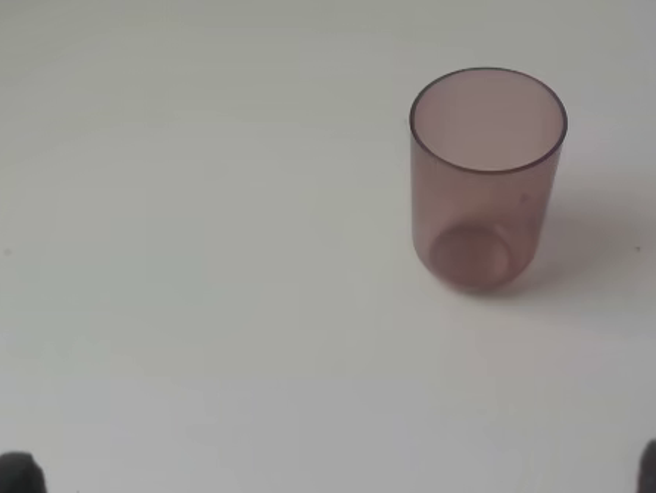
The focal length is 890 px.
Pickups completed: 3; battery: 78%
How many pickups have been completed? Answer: 3 pickups have been completed.
For the spot at (296, 68) and the spot at (205, 489), which is farther from the camera? Answer in a sentence. Answer: It's the spot at (296, 68).
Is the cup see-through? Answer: Yes, the cup is see-through.
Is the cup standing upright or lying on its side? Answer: The cup is standing upright.
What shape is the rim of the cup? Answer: Round
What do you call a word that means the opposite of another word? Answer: An antonym
Is the separation between the spot at (630, 87) and the camera under 28 centimeters? Answer: No
